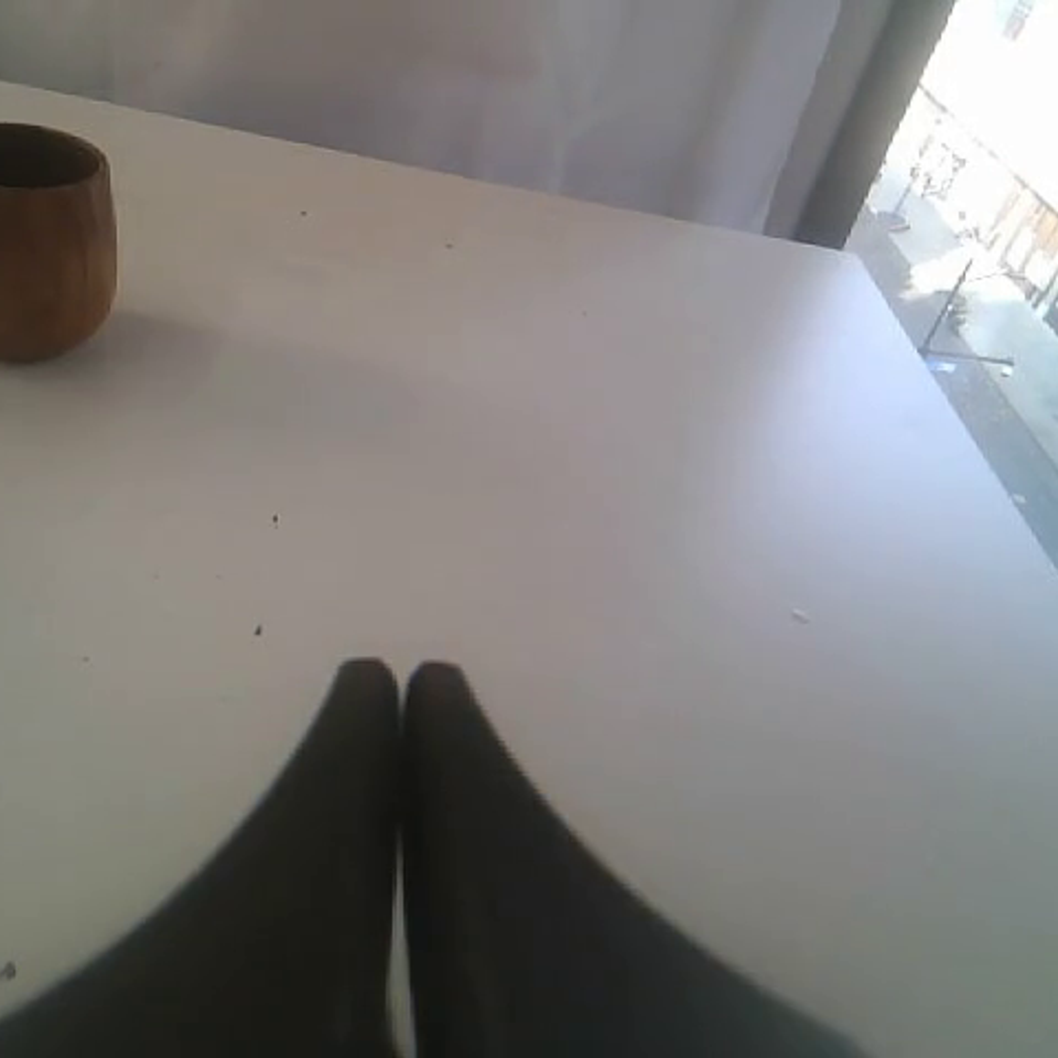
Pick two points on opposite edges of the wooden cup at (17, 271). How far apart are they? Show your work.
Actual size ≈ 9.7 cm
Endpoints: (17, 124), (17, 364)
Apparent size = 364 - 124 = 240 px
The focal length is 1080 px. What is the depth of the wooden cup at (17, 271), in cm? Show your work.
Distance = focal length · actual size / apparent size = 1080 · 9.7 / 240 = 43.6 cm
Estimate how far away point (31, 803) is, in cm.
28.5
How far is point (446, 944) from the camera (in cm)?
6.9
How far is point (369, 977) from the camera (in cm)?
6.4
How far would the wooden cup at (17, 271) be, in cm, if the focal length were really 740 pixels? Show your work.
Distance = focal length · actual size / apparent size = 740 · 9.7 / 240 = 29.9 cm
